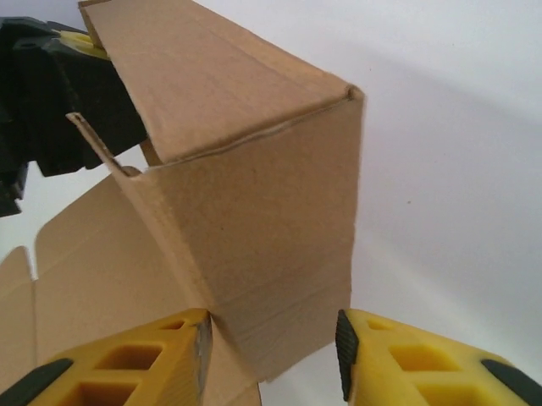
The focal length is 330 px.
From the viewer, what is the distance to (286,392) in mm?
246

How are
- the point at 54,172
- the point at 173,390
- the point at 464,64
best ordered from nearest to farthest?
1. the point at 173,390
2. the point at 54,172
3. the point at 464,64

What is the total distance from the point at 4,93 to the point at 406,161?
287 mm

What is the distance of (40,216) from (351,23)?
46.5 centimetres

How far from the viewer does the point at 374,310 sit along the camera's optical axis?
9.94 inches

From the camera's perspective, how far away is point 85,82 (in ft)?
0.538

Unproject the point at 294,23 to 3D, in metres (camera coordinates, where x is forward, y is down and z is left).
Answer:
(0.439, -0.239, -0.028)

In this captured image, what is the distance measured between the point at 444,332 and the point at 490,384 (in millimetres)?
203

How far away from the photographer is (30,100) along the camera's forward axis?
159 millimetres

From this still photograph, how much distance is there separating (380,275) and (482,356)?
20.4 centimetres

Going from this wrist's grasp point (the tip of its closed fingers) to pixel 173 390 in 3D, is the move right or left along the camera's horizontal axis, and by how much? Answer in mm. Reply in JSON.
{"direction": "left", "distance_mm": 20}

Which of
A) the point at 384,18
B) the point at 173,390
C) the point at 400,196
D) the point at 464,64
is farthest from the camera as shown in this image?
the point at 384,18

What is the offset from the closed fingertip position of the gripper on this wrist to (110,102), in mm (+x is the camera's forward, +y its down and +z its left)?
(82, -89, 88)

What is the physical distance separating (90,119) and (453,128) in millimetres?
290

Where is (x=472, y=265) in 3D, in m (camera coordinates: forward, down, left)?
(0.245, 0.047, -0.149)

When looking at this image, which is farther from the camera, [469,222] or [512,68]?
[512,68]

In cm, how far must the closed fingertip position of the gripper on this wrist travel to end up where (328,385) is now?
18.1

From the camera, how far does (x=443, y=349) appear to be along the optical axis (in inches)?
2.67

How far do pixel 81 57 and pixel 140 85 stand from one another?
0.322ft

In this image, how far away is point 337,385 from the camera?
9.38 inches

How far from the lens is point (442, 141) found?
29.7 centimetres

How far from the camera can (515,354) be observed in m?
0.214

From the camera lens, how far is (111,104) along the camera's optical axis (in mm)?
176

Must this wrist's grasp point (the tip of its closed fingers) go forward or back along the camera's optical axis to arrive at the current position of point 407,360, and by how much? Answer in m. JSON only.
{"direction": "back", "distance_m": 0.021}

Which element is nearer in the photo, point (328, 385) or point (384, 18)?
point (328, 385)

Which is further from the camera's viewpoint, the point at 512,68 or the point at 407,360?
the point at 512,68

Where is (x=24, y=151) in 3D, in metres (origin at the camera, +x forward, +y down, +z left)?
(0.165, -0.026, 0.126)
